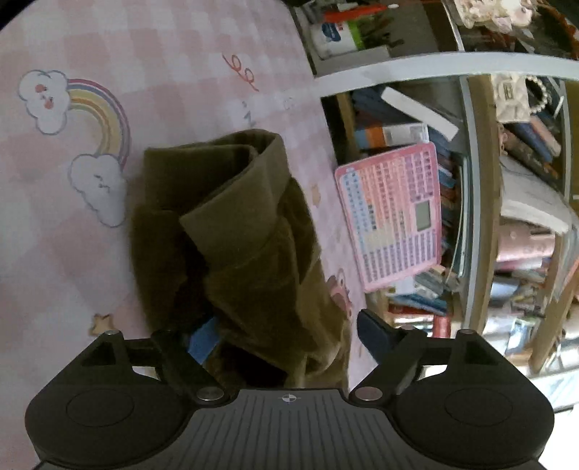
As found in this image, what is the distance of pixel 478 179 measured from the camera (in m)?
0.509

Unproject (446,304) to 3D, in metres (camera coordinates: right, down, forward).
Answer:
(0.460, 0.161, 0.693)

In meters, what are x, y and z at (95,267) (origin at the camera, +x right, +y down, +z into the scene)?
(-0.098, 0.009, 0.110)

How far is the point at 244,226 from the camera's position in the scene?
0.409 ft

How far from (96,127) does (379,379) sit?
169mm

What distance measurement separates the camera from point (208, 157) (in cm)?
14.1

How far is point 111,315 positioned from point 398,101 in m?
0.485

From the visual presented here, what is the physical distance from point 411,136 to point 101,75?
0.492m

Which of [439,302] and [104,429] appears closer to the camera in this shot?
[104,429]

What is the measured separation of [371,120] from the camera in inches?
19.55

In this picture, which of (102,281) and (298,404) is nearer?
(298,404)

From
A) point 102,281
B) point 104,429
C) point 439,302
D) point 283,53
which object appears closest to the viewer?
point 104,429

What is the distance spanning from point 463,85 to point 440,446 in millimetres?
650

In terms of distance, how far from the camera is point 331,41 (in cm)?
41.6

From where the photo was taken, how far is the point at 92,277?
108 millimetres

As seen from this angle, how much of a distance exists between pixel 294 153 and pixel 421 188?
30.8 centimetres

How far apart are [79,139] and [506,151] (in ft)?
2.146

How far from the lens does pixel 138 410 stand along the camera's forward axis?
1.90 inches

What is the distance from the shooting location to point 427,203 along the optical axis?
51.1cm

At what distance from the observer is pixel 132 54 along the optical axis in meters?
0.118

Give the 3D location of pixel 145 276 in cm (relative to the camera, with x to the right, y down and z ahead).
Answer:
(-8.1, 1.5, 13.6)

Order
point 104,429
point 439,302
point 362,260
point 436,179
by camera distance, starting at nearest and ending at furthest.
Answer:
point 104,429
point 436,179
point 362,260
point 439,302

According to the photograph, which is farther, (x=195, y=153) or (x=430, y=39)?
(x=430, y=39)
